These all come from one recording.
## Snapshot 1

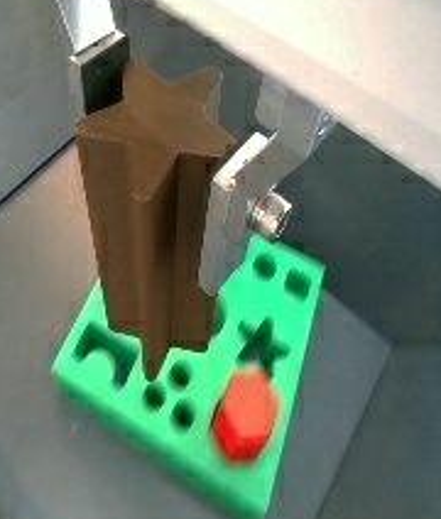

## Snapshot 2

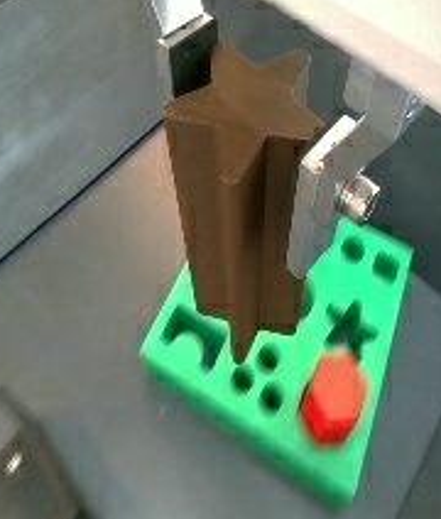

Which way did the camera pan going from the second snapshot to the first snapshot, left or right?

Right.

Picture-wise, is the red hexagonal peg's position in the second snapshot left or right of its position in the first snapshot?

Right.

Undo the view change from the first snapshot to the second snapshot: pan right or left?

Right.

